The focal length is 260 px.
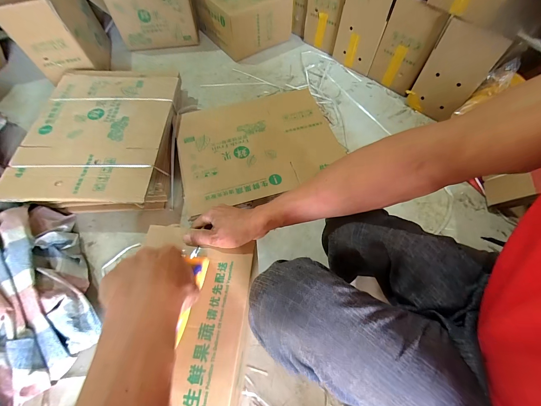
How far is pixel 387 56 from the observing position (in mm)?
1078

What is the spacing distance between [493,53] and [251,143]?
854mm

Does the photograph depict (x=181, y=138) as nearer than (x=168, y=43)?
Yes

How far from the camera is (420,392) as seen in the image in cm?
25.4

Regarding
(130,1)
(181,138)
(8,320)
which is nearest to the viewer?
(8,320)

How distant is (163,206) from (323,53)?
1.080 metres

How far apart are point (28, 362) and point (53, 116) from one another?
70.8 cm

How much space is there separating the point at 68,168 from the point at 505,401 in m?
0.983

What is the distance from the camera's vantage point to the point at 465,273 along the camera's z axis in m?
0.361

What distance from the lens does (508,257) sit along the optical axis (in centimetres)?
23.7

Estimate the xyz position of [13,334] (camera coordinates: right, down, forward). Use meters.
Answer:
(-0.559, 0.286, 0.563)

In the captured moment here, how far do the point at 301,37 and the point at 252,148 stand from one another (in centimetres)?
83.5

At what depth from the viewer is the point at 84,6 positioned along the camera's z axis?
108.8 centimetres

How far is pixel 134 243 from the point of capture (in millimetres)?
797

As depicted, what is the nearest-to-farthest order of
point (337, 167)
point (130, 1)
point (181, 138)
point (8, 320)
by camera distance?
point (337, 167) → point (8, 320) → point (181, 138) → point (130, 1)

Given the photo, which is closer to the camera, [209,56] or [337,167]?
[337,167]

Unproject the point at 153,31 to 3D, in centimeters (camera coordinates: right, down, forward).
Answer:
(-54.4, -79.5, 120.4)

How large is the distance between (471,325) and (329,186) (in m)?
0.255

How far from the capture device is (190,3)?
1.151m

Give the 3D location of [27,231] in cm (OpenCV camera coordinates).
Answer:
(-61.6, 7.2, 65.6)

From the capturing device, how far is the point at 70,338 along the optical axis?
1.980ft

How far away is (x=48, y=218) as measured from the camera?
75.3cm

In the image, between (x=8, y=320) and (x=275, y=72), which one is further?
(x=275, y=72)
